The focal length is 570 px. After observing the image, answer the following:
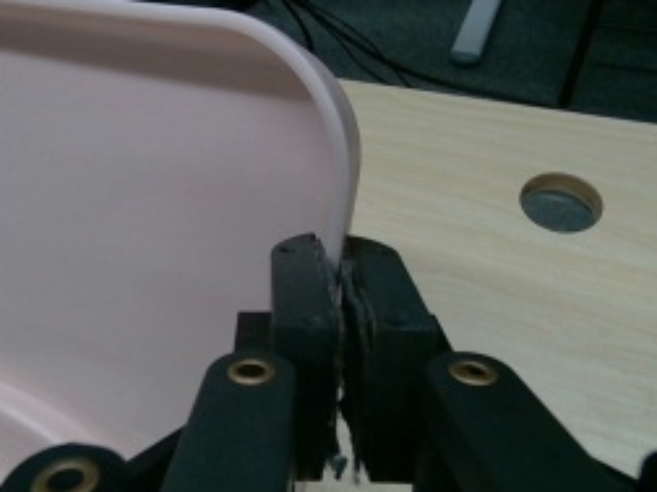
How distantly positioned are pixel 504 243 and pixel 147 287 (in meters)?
0.259

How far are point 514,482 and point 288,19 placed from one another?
1675 millimetres

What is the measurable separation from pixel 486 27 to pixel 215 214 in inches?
57.44

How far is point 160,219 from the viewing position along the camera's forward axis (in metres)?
0.156

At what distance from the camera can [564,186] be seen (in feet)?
1.301

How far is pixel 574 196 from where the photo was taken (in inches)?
15.53

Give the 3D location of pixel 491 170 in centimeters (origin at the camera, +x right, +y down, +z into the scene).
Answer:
(11.1, -5.2, 39.9)

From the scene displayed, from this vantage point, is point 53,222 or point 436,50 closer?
point 53,222

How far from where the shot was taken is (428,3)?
1565mm

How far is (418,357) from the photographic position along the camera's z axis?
0.078 metres

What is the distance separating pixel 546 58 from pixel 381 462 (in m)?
1.501

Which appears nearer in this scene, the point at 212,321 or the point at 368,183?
the point at 212,321

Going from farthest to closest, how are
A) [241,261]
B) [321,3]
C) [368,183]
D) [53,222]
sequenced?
[321,3] → [368,183] → [53,222] → [241,261]

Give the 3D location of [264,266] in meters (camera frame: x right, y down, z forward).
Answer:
(-0.016, 0.005, 0.143)

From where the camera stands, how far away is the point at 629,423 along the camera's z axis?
297mm

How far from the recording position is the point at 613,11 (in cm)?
147.0

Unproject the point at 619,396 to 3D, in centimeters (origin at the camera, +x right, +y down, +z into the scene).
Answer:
(14.9, 7.8, 30.5)

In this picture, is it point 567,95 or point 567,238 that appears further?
point 567,95

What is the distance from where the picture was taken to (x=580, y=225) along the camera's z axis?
1.228ft

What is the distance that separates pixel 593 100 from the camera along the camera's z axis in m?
1.309

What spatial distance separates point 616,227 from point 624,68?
117.6 cm

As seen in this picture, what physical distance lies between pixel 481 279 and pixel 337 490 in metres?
0.149

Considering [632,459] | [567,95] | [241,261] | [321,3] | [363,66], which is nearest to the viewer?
[241,261]
